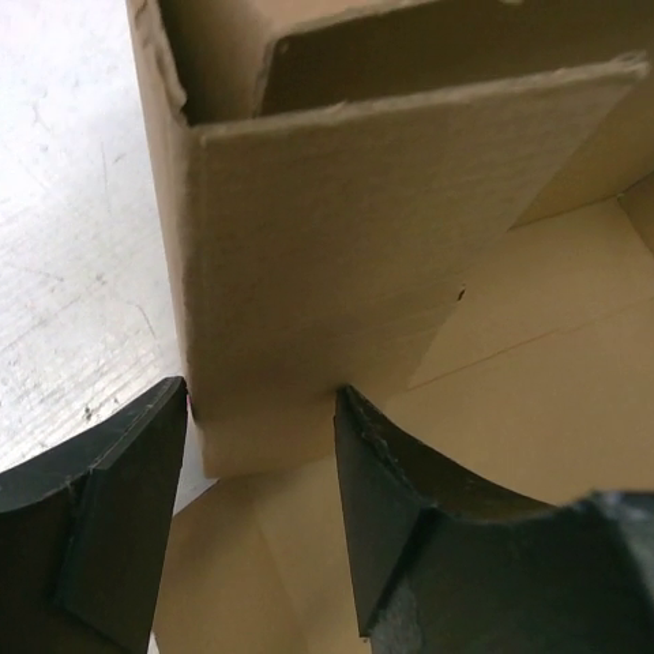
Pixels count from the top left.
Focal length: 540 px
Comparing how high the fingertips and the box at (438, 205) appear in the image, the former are lower.
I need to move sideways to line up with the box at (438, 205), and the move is 1.2 inches right.
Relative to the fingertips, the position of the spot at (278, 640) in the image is lower.
